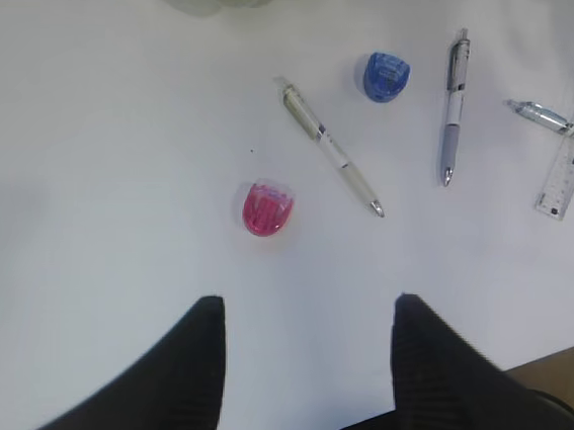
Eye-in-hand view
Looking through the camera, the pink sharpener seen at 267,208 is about 401 mm away.
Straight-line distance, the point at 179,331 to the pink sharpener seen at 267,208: 302 mm.
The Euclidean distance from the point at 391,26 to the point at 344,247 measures 208 mm.
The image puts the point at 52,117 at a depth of 403 mm.
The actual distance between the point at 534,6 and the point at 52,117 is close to 448 mm.
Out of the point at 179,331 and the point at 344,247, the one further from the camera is the point at 344,247.
